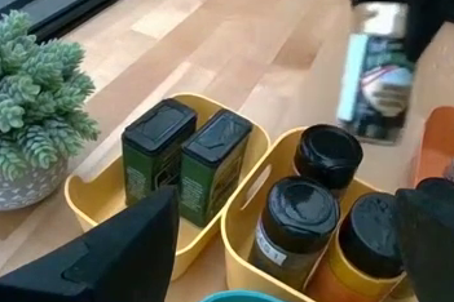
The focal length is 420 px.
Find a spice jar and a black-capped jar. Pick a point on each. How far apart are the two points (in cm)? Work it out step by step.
Spice jar: pixel (302, 213), depth ≈ 24.2 cm
Black-capped jar: pixel (330, 151), depth ≈ 28.2 cm
Offset across the image ≈ 4.3 cm
Depth offset = 28.2 − 24.2 = 4.0 cm
Straight-line distance = √(offset across the image² + depth offset²) = √(4.3² + 4.0²) = 5.9 cm
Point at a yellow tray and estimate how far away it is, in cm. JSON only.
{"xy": [95, 196], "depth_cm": 32.4}
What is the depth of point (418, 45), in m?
0.326
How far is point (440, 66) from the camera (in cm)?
60.4
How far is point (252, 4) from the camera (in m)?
0.647
